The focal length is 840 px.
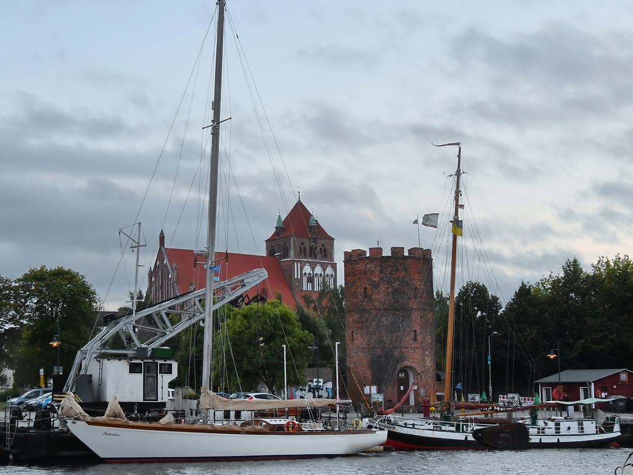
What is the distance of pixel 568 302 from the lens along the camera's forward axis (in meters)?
63.5

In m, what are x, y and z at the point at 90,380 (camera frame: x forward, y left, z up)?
(30.52, 8.25, -5.24)

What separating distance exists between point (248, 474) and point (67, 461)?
6.80 m

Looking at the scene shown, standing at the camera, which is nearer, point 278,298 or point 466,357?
point 466,357

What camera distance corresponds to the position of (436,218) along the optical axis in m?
45.1

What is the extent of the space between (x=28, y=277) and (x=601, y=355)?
139 feet

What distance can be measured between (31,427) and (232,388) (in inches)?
943

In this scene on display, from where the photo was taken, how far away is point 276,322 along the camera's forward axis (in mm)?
53461

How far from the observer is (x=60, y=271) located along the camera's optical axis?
61.9m

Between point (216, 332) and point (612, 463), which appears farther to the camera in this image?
point (216, 332)

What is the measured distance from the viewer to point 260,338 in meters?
48.4

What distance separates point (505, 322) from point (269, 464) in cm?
3698

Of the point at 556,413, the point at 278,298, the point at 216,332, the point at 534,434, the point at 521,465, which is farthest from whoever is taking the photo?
the point at 278,298

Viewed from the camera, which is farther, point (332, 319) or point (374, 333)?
point (332, 319)

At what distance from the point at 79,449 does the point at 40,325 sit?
3281 cm

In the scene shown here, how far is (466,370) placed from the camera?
59518 millimetres

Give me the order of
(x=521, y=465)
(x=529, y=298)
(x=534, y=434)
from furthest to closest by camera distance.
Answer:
(x=529, y=298) → (x=534, y=434) → (x=521, y=465)

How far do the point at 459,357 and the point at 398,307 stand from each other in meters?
10.4

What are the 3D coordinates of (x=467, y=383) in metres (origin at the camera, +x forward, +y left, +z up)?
(60.49, -10.90, -10.56)

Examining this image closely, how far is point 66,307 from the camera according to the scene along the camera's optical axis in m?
60.2

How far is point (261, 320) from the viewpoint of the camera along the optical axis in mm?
53111

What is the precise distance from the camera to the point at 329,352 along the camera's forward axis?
210 ft

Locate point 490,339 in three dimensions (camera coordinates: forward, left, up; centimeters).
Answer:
(6000, -1248, -729)
